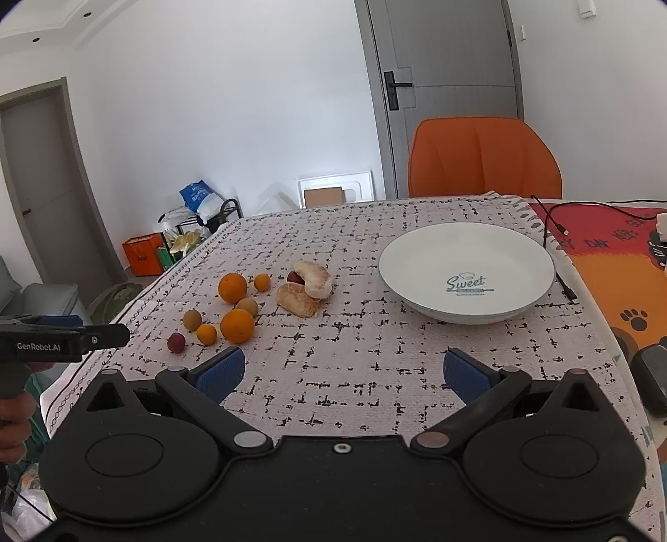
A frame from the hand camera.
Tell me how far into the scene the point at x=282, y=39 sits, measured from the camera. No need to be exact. The point at x=282, y=39 sits about 1.5 metres away.
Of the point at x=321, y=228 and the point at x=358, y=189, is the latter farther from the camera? Yes.
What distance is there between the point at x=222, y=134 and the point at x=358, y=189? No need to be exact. Around 1.0 metres.
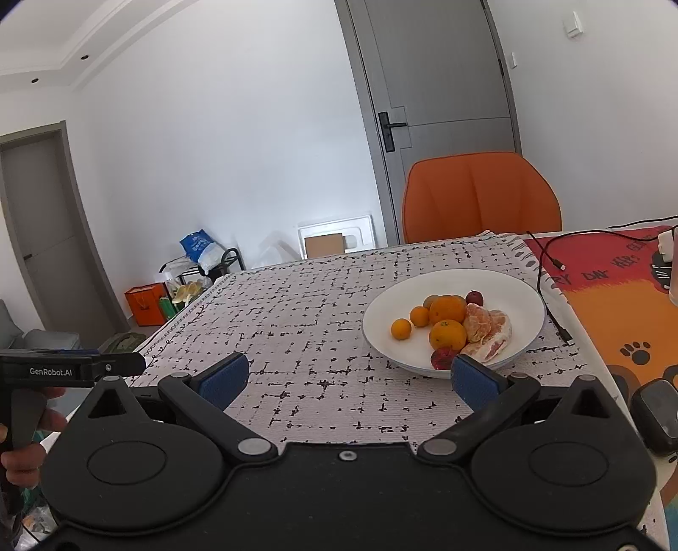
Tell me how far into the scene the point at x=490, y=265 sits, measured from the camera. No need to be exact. The point at x=490, y=265 sits about 0.5 metres away.
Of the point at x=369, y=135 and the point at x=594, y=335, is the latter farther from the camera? No.
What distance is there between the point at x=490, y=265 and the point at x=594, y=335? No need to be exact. Around 0.2 metres.
